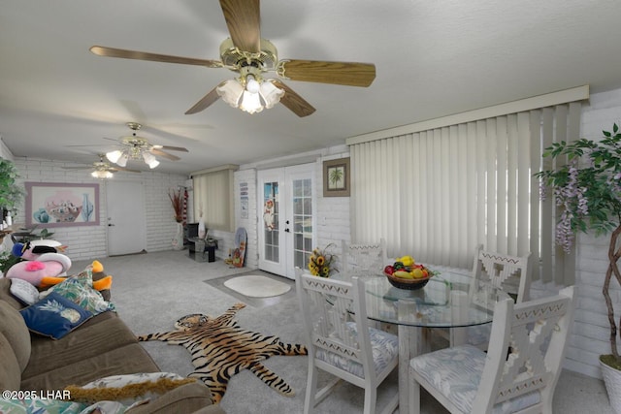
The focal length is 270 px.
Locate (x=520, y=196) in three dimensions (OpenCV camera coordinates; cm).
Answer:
(173, -9, 222)

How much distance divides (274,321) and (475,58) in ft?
9.45

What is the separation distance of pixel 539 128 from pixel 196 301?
4.08 meters

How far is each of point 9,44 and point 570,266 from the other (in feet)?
12.6

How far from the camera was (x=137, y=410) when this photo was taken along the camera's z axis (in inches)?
31.9

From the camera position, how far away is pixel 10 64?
161 cm

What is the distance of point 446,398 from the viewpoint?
1.29 meters

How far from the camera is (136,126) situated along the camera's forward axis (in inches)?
108

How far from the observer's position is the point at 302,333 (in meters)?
2.68

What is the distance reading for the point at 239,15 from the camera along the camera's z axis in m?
0.86

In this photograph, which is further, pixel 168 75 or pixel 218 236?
pixel 218 236

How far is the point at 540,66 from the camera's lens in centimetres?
162

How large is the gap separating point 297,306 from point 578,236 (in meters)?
2.75

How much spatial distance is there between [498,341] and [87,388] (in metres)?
1.57

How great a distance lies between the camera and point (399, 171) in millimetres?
2963

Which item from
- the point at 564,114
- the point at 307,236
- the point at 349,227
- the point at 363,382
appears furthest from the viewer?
the point at 307,236

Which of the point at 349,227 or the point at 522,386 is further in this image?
the point at 349,227

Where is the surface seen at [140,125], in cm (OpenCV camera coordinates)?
(-177, -85, 279)

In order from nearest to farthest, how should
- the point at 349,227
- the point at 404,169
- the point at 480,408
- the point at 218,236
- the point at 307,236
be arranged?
the point at 480,408, the point at 404,169, the point at 349,227, the point at 307,236, the point at 218,236

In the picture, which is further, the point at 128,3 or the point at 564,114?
the point at 564,114

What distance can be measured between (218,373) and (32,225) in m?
5.85

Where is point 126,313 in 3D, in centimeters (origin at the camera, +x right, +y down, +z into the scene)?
(-217, 126, 317)

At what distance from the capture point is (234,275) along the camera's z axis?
478 cm
